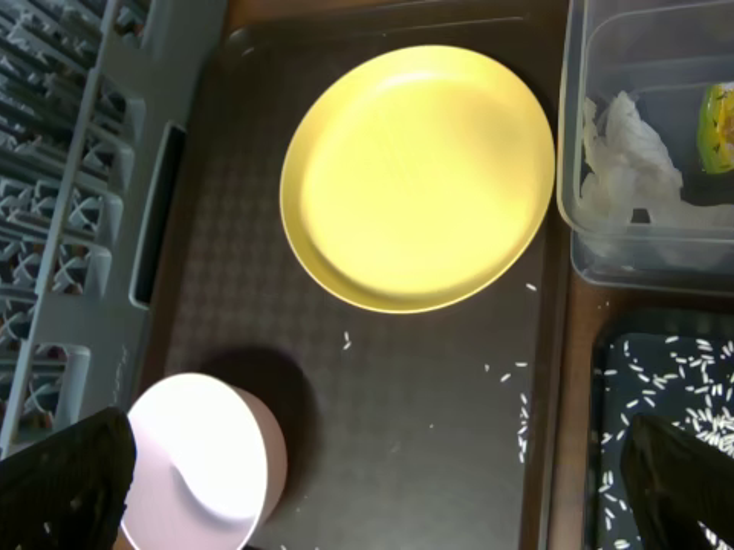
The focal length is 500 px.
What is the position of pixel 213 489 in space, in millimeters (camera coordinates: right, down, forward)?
(-108, 151, 349)

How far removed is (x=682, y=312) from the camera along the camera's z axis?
0.266 meters

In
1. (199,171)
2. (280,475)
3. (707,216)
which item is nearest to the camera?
(707,216)

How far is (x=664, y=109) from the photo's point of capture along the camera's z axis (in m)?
0.292

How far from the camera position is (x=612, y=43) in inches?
10.51

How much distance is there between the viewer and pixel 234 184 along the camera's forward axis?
39.6 cm

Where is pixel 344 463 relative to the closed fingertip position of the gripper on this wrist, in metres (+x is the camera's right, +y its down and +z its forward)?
(-0.015, 0.087, 0.225)

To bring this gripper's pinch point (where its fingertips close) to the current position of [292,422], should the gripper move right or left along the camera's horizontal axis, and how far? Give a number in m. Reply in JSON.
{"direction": "left", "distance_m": 0.051}

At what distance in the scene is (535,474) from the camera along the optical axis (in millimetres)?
280

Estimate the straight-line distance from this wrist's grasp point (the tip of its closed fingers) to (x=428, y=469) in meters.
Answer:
0.225

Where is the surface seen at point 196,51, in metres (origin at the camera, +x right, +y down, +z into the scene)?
(-0.143, -0.189, 0.416)

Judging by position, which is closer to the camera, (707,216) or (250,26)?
(707,216)

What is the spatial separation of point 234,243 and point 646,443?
0.339 metres

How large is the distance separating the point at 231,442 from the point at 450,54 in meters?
0.309

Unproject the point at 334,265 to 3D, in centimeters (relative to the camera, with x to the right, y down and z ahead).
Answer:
(-2.3, -0.7, 35.0)

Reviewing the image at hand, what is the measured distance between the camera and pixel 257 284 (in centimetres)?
37.0

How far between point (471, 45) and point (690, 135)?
0.505 feet

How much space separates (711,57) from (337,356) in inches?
11.45

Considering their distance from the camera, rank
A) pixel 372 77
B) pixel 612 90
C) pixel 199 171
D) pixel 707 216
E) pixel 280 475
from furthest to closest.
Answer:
1. pixel 199 171
2. pixel 372 77
3. pixel 280 475
4. pixel 612 90
5. pixel 707 216

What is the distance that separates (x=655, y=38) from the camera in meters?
0.270

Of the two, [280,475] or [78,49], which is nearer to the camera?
[280,475]

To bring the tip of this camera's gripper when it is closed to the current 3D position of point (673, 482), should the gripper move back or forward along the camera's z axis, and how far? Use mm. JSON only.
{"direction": "back", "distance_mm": 17}

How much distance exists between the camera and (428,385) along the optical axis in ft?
1.021

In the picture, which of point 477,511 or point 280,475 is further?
point 280,475

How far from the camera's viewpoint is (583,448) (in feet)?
0.899

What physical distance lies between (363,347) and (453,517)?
0.379ft

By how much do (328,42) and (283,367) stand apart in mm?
255
